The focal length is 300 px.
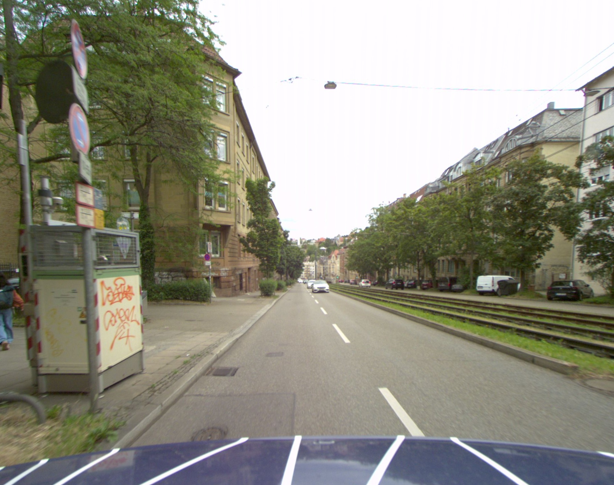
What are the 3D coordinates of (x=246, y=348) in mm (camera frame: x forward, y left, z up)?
(7194, 1520, -2611)

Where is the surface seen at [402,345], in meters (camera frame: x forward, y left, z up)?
(7.59, -2.42, -2.65)

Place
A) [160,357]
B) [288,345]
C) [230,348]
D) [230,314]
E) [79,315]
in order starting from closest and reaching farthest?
[79,315], [160,357], [230,348], [288,345], [230,314]

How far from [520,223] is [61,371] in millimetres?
28854

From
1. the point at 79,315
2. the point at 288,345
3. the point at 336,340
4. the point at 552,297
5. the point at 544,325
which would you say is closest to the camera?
the point at 79,315

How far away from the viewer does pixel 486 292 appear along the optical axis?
27.5 m

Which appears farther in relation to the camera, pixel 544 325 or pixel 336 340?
pixel 544 325

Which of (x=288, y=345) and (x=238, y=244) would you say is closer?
(x=288, y=345)

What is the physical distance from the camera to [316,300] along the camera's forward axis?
2555 cm

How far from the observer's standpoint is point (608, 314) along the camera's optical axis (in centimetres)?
1439

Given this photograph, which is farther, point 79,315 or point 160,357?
point 160,357

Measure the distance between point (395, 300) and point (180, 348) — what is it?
19.6 metres

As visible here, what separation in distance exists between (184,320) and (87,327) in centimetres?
931

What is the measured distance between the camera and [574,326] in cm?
930

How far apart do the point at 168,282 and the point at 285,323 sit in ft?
41.6

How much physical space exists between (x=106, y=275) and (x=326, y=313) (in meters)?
12.4

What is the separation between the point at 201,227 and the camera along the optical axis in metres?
20.4

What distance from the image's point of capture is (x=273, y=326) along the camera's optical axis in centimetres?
1055

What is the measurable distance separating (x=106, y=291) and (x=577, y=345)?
9.79m

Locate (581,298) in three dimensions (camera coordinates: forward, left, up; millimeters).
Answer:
(19566, -17401, -3590)

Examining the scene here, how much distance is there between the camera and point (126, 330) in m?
3.95

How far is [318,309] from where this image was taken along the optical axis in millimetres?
17836

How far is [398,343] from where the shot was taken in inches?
309
